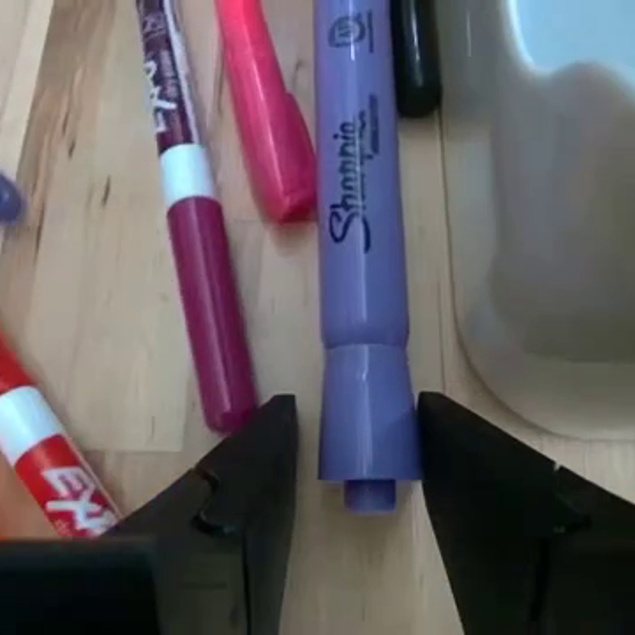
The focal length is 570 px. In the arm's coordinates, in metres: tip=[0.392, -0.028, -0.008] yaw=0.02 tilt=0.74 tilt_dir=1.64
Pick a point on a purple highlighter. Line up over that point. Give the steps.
Purple highlighter: at (364, 265)
Spot straight below the gripper: (366, 416)
Offset right in the image: about -0.001 m
Offset up in the image: about 0.024 m
Image right, in the arm's axes = (cos(yaw), sin(yaw)) = (cos(0.02), sin(0.02)) = (1.000, 0.020)
Image up, in the arm's axes = (-sin(yaw), cos(yaw)) = (-0.020, 1.000)
Move = offset right * image right + offset up * image up = -0.001 * (1.000, 0.020) + 0.024 * (-0.020, 1.000) = (-0.001, 0.024) m
Goal = tip + move = (0.392, -0.028) + (-0.001, 0.024) = (0.391, -0.004) m
Distance to move = sqrt((-0.001)^2 + 0.024^2) = 0.024 m
Lined up before the move (within 0.02 m)? 0.024 >= 0.02, so no
